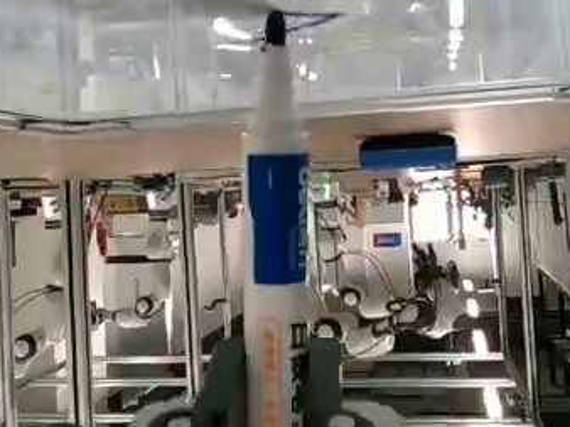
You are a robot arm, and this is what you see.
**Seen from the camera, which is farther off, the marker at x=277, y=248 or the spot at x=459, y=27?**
The spot at x=459, y=27.

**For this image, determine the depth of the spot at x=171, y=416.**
Approximately 11.4 centimeters.

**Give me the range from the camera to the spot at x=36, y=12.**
Approximately 13.2 centimeters.

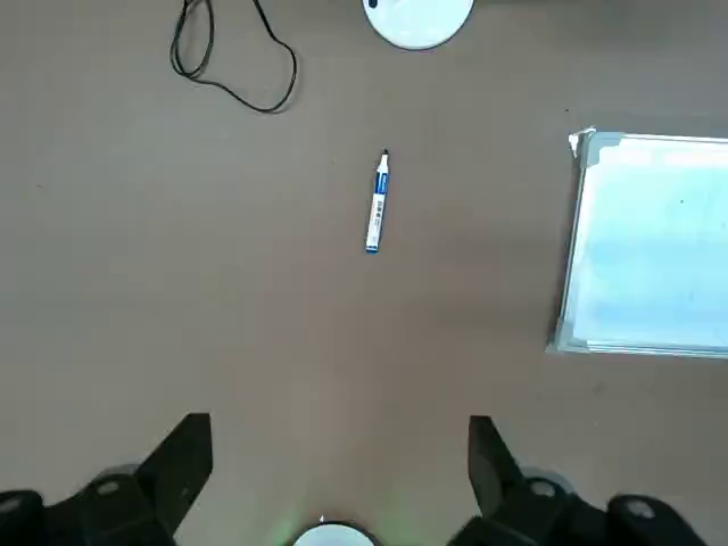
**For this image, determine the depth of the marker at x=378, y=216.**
Approximately 58.9 centimeters.

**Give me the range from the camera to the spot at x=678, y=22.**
Approximately 53.9 centimeters.

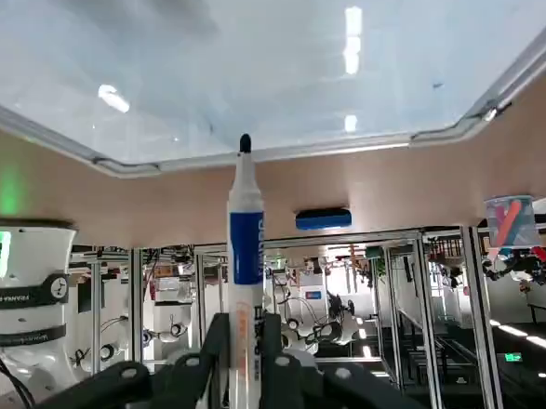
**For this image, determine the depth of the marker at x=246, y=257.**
Approximately 13.6 centimeters.

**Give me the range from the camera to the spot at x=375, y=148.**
Approximately 29.1 centimeters.

